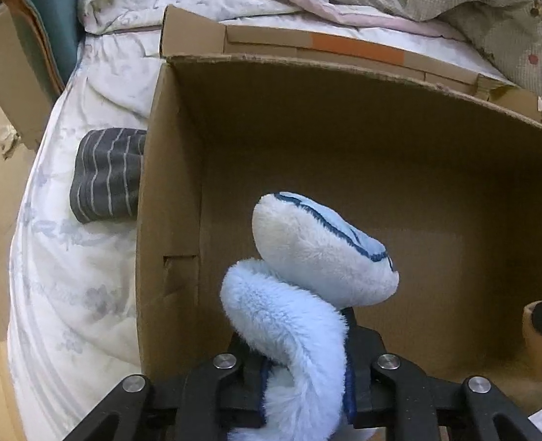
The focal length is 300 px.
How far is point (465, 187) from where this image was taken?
222 mm

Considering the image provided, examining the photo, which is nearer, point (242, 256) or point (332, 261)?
point (332, 261)

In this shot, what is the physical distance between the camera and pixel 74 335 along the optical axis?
19.5cm

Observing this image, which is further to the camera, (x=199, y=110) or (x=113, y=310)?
(x=113, y=310)

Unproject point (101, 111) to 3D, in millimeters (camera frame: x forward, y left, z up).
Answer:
(302, 205, 128)

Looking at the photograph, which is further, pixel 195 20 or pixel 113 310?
pixel 113 310

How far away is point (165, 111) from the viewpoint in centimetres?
11.6

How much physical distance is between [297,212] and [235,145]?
0.458 feet

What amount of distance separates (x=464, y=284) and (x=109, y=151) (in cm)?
33.5

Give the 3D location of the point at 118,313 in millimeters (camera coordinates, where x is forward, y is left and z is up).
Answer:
(208, 122, -71)

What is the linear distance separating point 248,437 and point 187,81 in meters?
0.137

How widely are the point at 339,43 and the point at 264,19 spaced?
261mm

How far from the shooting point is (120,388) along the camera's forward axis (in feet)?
0.216

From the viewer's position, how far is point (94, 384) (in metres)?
0.180

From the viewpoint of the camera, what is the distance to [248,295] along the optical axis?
3.26 inches

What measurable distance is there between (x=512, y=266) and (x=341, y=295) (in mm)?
236

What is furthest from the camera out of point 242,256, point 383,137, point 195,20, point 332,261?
point 242,256

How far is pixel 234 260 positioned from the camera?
208 millimetres

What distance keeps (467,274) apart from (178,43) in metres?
0.265

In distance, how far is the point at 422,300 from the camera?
21.0 cm

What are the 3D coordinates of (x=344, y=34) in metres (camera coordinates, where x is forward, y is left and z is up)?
(0.451, -0.121, 0.331)

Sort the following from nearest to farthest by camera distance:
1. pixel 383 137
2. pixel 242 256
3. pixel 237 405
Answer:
1. pixel 237 405
2. pixel 383 137
3. pixel 242 256

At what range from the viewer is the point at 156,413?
6.4 cm
